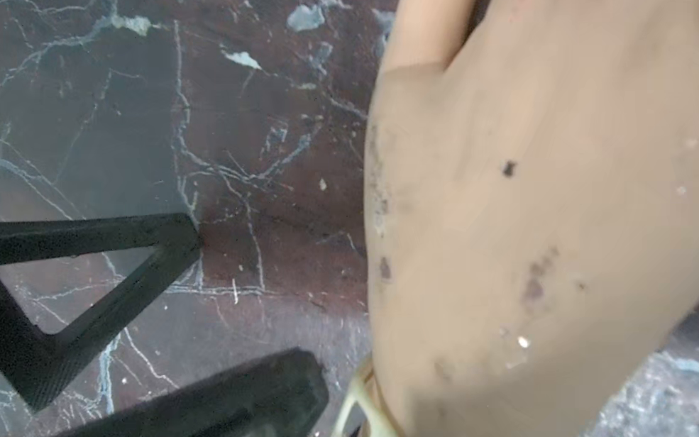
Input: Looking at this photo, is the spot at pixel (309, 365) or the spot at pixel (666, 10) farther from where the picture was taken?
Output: the spot at pixel (309, 365)
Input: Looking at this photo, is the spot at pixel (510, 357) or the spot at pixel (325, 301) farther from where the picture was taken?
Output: the spot at pixel (325, 301)
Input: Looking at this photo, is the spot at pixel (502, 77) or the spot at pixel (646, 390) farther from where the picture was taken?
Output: the spot at pixel (646, 390)
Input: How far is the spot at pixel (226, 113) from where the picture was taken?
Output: 17.1 cm
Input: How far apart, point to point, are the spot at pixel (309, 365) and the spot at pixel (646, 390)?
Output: 8.7 cm
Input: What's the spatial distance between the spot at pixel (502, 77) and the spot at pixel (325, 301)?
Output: 9.8 cm
